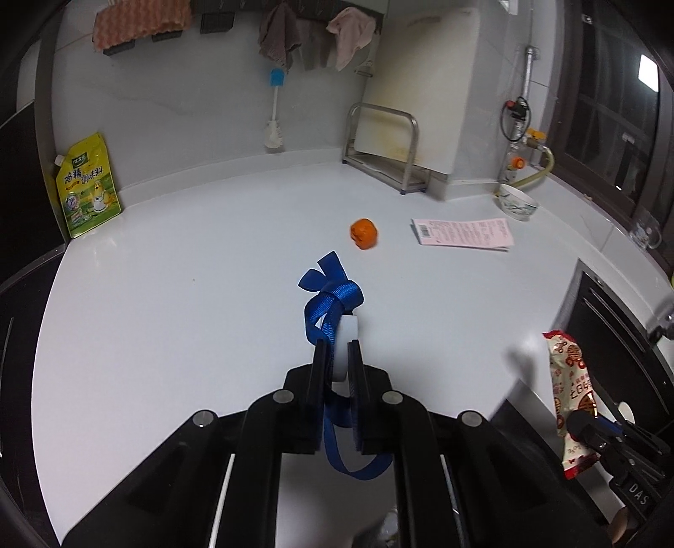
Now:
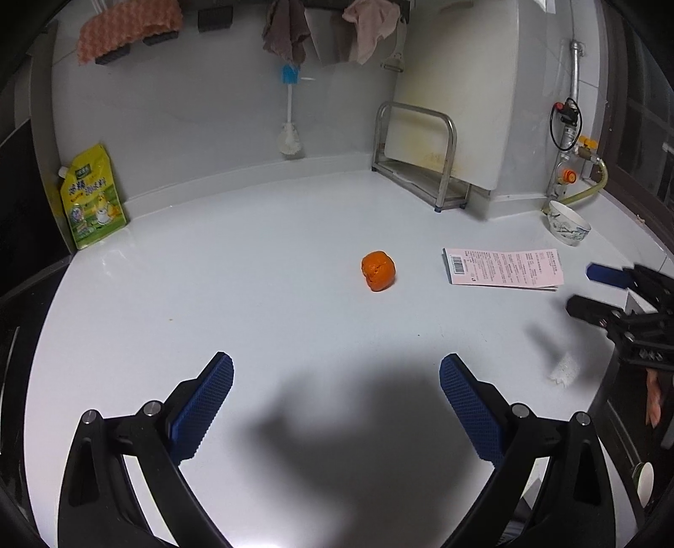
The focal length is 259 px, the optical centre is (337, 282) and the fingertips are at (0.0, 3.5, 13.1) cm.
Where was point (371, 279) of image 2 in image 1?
[361, 238]
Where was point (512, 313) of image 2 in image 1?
[470, 264]
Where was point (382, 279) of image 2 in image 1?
[369, 239]
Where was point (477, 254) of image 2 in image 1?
[439, 223]
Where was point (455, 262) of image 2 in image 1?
[422, 229]
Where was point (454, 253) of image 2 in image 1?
[421, 222]
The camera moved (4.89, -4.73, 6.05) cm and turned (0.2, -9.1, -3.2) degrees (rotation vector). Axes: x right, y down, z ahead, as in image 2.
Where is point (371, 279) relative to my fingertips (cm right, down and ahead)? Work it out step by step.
In image 1: (361, 238)
Lens distortion: small
Without the rotation = (361, 238) rotated by (-0.2, 9.1, 3.2) degrees = (406, 240)
Disparity in y = 240 - 279 = -39 px
Pixels from centre = 240 - 282 = -42 px
Depth = (focal length · move down - pixels from centre · move ahead) / disparity = (259 · (-4.73) - (-42) · 6.05) / (-39) = (-1225.07 - (-254.1)) / (-39) = -970.97 / (-39) = 24.9 cm
Right of the camera ≈ 3.4 cm
Down from the camera ≈ -0.4 cm
Offset = (right, down, depth) - fingertips = (3.4, -0.4, 24.9) - (0.0, 3.5, 13.1) = (3.4, -3.9, 11.8) cm
Would closing now pinch that exact spot? no
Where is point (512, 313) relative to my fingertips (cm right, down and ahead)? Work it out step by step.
In image 1: (470, 264)
Lens distortion: too large to triangulate
Estimated depth ≈ 24.5 cm
Right of the camera ≈ 20.1 cm
Down from the camera ≈ 3.5 cm
Offset = (right, down, depth) - fingertips = (20.1, 3.5, 24.5) - (0.0, 3.5, 13.1) = (20.1, 0.0, 11.4) cm
Would closing now pinch that exact spot? no
